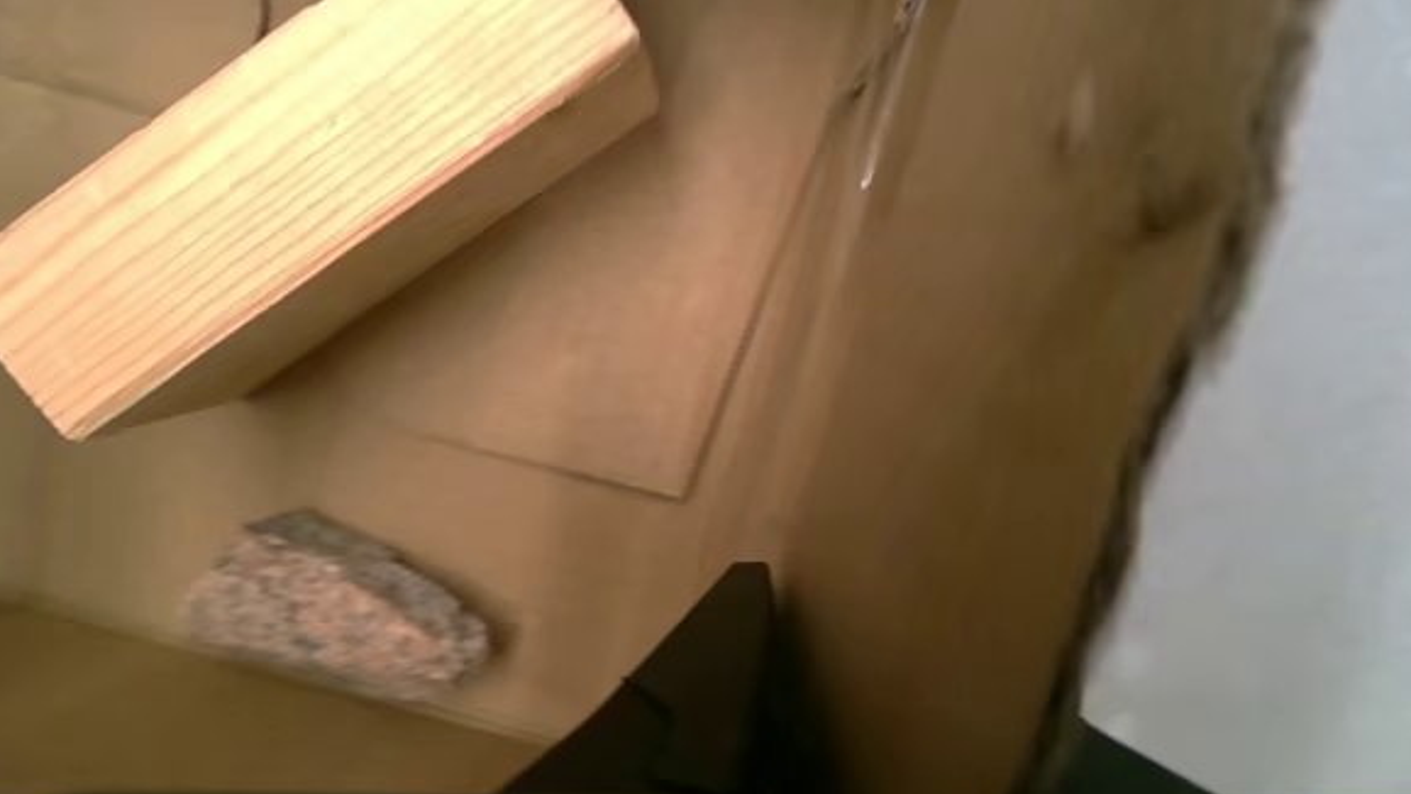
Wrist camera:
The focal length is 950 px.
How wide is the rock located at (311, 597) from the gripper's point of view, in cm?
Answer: 3
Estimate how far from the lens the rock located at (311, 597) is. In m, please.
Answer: 0.21
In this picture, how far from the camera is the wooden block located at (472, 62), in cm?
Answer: 16
